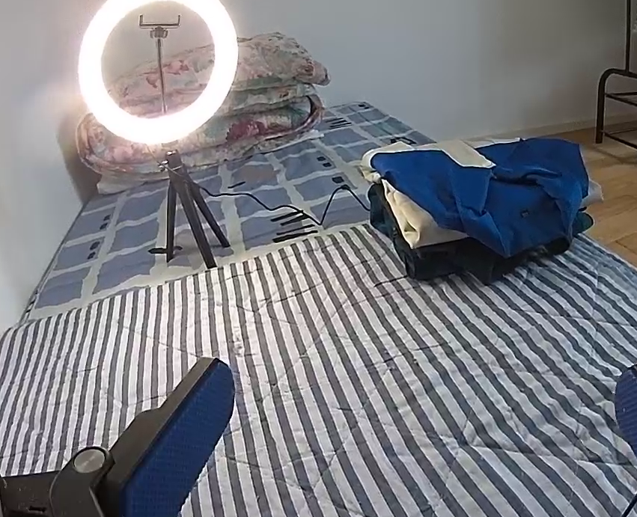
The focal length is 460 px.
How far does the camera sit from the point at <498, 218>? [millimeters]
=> Depth: 566 millimeters.
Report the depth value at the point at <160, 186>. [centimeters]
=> Its depth is about 121.0 centimeters.
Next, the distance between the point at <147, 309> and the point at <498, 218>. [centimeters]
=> ~54.2 centimeters
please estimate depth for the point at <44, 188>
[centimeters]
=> I'd say 104.7 centimeters.
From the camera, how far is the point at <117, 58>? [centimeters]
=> Depth: 140.0 centimeters.
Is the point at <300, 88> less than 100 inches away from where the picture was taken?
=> Yes.
